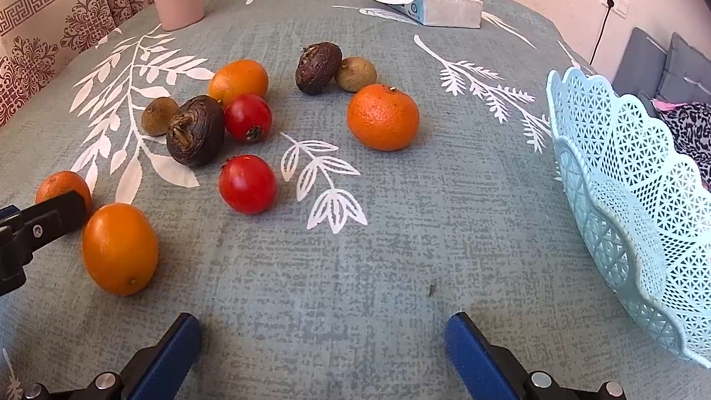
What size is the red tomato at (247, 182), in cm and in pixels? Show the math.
Actual size ≈ 2.7 cm
Edge pixels: (247, 155), (247, 213)
Apparent size = 213 - 155 = 58 px
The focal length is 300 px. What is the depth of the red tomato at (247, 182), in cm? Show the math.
Distance from the camera = focal length · actual size / apparent size = 300 · 2.7 / 58 = 14.0 cm
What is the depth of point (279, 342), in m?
0.108
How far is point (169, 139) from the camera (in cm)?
15.1
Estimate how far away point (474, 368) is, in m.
0.080
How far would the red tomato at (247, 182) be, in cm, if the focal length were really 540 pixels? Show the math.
Distance from the camera = focal length · actual size / apparent size = 540 · 2.7 / 58 = 25.1 cm
